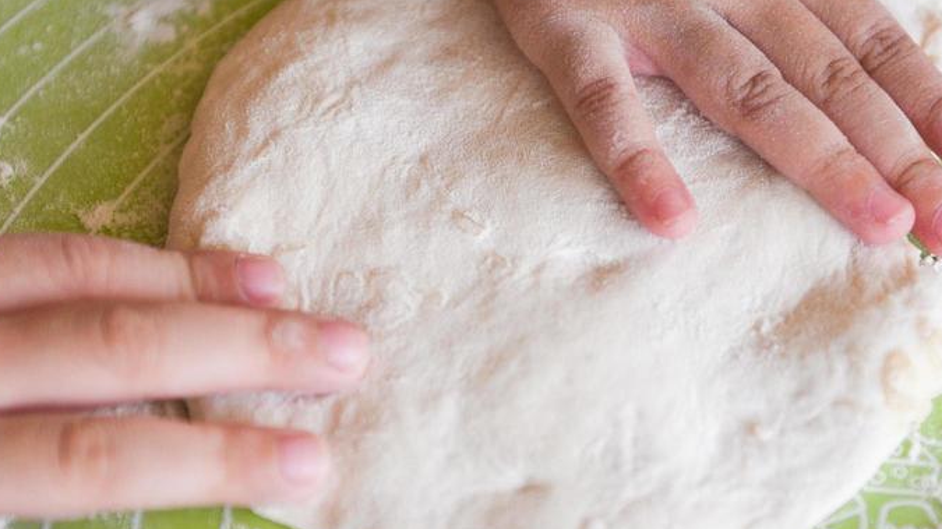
Judging by eye, the ball of dough seen at column 539, row 304 is 467 mm from the camera.
Measured from the camera, the spot at column 130, row 176 is 509 mm away.
From the spot at column 130, row 176 to the ball of dough seen at column 539, row 304 it is 112 mm.
The image puts the spot at column 932, row 355 at a depth of 465 mm.
The camera is separated from the spot at column 886, row 187 by 481 mm.
The depth at the spot at column 810, row 246 is 480 mm.
The spot at column 810, row 246 lies at a distance from the spot at column 932, row 355 of about 38 mm.
